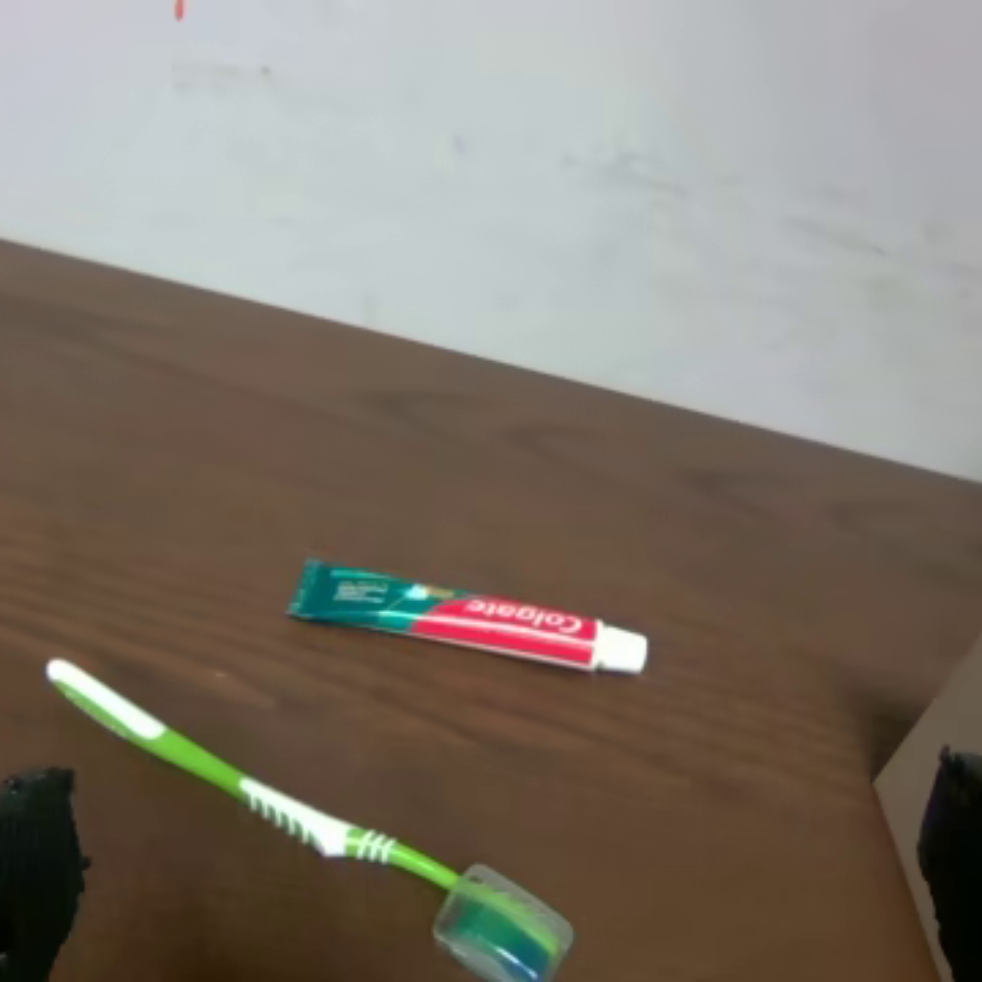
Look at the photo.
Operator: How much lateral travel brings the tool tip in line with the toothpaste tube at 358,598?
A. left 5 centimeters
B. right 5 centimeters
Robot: A
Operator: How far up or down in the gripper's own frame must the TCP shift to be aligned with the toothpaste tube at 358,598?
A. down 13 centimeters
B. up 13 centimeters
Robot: A
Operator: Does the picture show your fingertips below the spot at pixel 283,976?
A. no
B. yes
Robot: A
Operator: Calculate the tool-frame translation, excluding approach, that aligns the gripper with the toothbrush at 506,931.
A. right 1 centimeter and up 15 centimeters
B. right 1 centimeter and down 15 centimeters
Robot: B
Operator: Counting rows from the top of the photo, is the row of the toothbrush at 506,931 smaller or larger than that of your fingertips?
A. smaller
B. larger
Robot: B
